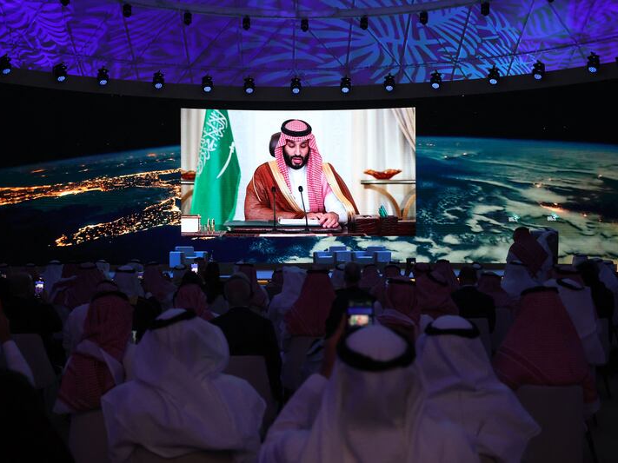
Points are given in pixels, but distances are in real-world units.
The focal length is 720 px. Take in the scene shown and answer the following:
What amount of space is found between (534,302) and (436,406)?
1333mm

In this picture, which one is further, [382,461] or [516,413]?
[516,413]

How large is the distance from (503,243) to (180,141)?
754 centimetres

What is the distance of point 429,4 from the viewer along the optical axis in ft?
45.7

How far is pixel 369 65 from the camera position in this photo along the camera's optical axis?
15819 mm

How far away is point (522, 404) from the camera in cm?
351

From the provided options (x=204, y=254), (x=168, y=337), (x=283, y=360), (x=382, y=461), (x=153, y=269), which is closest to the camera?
(x=382, y=461)

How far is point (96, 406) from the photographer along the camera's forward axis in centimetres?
330

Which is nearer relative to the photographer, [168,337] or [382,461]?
[382,461]

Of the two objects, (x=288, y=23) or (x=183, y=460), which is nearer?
(x=183, y=460)

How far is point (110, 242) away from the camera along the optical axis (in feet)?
51.4

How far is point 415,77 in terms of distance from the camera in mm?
16257

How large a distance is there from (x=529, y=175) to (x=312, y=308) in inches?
471

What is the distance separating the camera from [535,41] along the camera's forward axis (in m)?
14.6

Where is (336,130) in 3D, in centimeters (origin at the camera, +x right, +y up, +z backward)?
(60, 216, -1544)

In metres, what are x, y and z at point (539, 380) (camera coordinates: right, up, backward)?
(1.13, -0.74, -3.56)

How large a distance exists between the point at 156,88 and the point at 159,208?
2.88m

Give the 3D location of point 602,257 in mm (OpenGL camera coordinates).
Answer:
(6179, -548, -15228)

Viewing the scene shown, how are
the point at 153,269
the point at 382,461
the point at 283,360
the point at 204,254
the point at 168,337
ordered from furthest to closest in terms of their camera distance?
the point at 204,254 > the point at 153,269 > the point at 283,360 > the point at 168,337 > the point at 382,461

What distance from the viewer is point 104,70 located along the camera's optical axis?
44.6ft

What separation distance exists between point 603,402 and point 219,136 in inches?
423

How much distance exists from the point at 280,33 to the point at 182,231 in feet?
15.2

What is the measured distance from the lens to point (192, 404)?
100 inches
